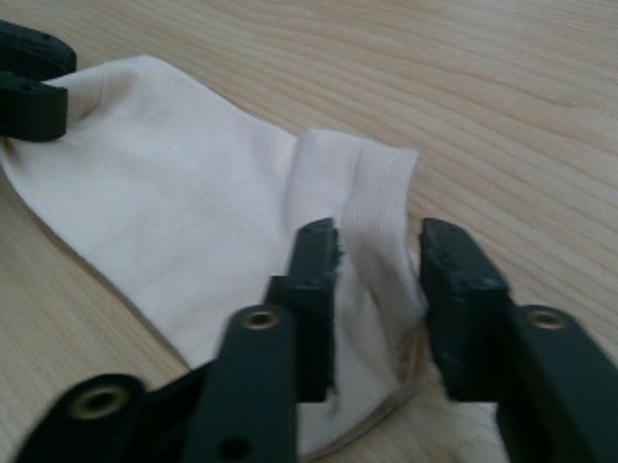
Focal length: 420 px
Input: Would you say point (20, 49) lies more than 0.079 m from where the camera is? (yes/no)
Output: Yes
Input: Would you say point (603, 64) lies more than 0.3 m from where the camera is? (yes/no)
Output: No
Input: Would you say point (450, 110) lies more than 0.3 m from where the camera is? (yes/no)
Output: No
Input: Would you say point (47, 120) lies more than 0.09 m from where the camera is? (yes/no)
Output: Yes
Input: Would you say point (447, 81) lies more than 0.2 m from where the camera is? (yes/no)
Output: No
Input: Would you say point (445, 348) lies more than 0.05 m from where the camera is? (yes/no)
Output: Yes
